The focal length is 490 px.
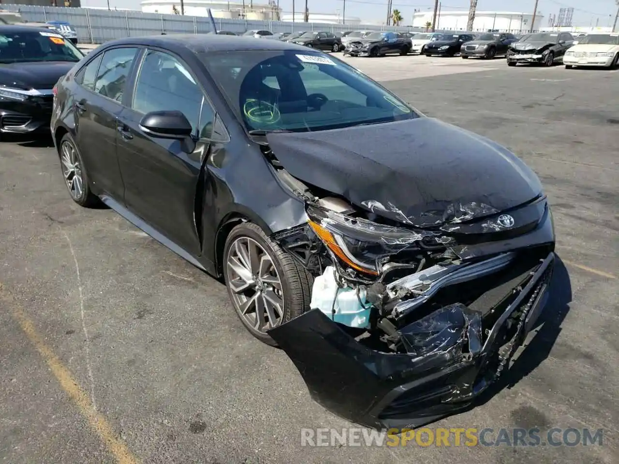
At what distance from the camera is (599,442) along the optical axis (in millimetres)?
2299

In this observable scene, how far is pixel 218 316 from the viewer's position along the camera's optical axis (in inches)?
126

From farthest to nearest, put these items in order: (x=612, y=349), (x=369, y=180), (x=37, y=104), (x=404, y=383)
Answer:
(x=37, y=104) → (x=612, y=349) → (x=369, y=180) → (x=404, y=383)

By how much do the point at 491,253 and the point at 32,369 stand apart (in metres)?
2.49

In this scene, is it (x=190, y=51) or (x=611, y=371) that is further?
(x=190, y=51)

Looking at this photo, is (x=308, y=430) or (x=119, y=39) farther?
(x=119, y=39)

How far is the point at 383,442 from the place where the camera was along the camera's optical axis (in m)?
2.29

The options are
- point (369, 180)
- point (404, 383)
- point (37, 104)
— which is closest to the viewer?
point (404, 383)

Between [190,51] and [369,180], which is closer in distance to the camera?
[369,180]

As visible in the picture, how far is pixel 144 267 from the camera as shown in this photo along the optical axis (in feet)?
12.6

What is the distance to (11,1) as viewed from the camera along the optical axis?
185ft

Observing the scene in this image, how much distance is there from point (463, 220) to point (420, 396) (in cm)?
83

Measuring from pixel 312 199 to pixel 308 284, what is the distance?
17.7 inches

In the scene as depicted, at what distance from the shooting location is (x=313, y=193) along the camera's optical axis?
2541 mm

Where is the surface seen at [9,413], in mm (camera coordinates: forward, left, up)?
(2383, 1455, -878)

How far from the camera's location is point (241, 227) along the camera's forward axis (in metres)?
2.78

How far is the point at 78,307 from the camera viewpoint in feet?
10.8

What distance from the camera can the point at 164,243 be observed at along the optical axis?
11.8 feet

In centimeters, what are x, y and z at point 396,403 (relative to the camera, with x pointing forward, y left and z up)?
(208, -37, -73)

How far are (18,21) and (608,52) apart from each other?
2396cm

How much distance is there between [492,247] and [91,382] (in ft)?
7.11

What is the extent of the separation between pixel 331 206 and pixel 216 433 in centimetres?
120

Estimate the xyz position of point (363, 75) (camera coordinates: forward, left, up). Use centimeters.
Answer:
(427, -47, 136)
